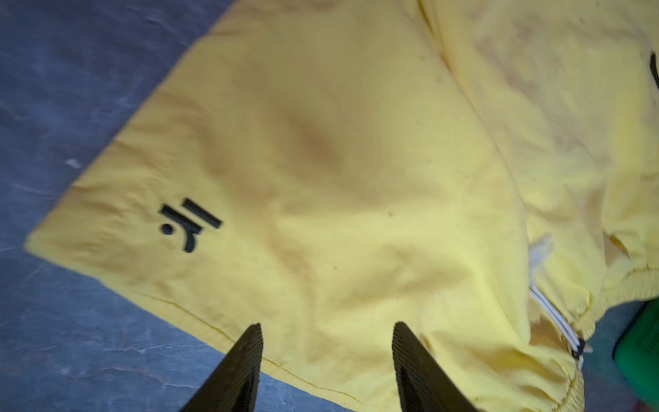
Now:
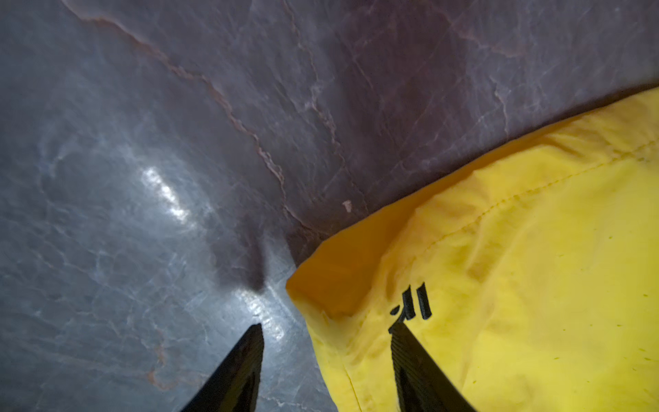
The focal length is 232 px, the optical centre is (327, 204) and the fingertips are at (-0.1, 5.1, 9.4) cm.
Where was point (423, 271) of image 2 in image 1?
[177, 188]
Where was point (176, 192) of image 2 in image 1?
out of view
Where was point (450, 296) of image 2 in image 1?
[231, 199]
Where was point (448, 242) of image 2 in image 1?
[185, 155]
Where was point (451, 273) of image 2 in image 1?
[215, 179]
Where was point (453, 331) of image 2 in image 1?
[259, 227]
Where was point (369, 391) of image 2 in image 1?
[215, 310]
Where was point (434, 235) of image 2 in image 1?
[163, 154]
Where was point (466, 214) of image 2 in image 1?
[178, 125]
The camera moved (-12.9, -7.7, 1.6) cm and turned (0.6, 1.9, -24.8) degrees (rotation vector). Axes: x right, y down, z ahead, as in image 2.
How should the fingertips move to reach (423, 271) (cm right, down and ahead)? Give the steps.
Match in image 1: (177, 188)
Lens distortion: small
Corrected for the turn = (177, 188) rotated by (-0.6, -1.9, 24.8) degrees = (187, 126)
Disparity in x = 187 - 423 = -236 px
Pixels from centre = 187 - 327 = -140 px
Depth = (focal length * move right - pixels from centre * move ahead) / disparity = (232 * (-12.9) - (-140) * 1.6) / (-236) = (-2992.8 - (-224)) / (-236) = -2768.8 / (-236) = 11.7 cm
Right of the camera ~ 4.9 cm
Down from the camera ~ 3.1 cm
Offset = (right, down, depth) - fingertips = (4.9, 3.1, 11.7) - (-0.1, 5.1, 9.4) = (5.0, -2.0, 2.3) cm
Between the fingers? no
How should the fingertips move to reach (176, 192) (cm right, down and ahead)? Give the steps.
Match in image 1: out of view, so can't triangulate
Estimated depth ~ 8.7 cm
Right of the camera = (x - centre x) * depth / focal length = (176 - 327) * 8.7 / 232 = -5.7 cm
Down from the camera = (y - centre y) * depth / focal length = (192 - 204) * 8.7 / 232 = -0.4 cm
Offset = (right, down, depth) - fingertips = (-5.7, -0.4, 8.7) - (-0.1, 5.1, 9.4) = (-5.6, -5.5, -0.7) cm
Between the fingers? no
